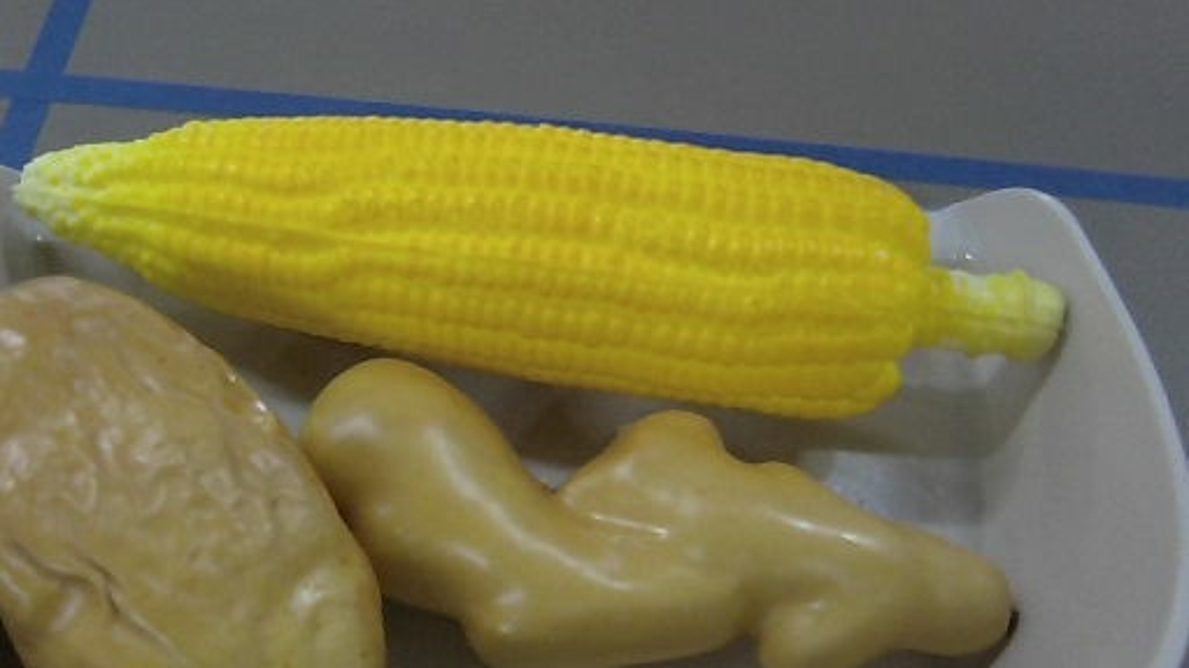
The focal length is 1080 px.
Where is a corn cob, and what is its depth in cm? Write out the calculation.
Position in the image: (543, 252)
Endpoints: (19, 182), (1059, 322)
Span in pixels = √((1059 − 19)² + (322 − 182)²) = 1049 px
True span ≈ 20.1 cm
Distance = focal length × true span / span in pixels = 1080 × 20.1 / 1049 = 20.7 cm
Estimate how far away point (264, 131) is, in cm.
20.1
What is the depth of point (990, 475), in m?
0.224
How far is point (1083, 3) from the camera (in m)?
0.311
